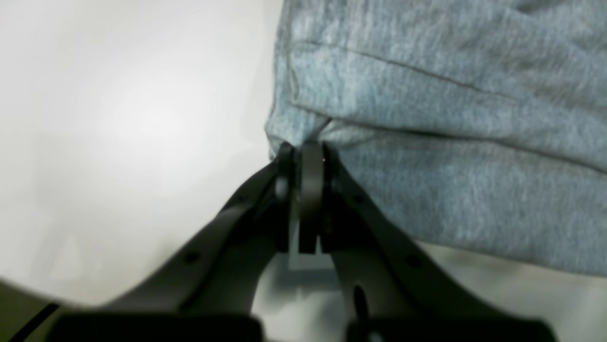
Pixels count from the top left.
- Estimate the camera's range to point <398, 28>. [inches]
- approximately 4.6 in
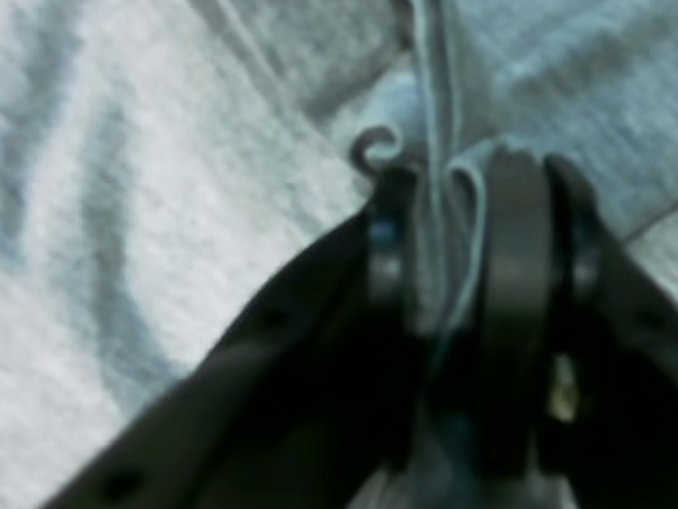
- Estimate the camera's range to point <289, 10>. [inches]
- approximately 5.4 in
